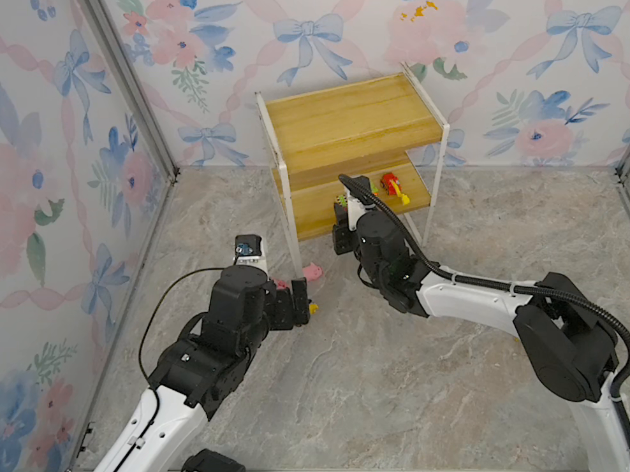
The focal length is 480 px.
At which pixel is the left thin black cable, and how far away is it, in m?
(184, 276), 0.615 m
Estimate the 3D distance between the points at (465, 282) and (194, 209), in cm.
75.7
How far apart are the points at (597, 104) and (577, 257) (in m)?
0.367
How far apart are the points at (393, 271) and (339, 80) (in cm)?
52.6
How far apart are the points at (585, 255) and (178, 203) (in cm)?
96.8
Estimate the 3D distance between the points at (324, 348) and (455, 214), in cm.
45.1
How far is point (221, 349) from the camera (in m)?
0.577
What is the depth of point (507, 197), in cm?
118.2
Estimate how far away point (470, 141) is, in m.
1.215
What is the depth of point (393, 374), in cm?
90.0
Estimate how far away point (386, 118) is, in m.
0.854
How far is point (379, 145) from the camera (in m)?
0.808
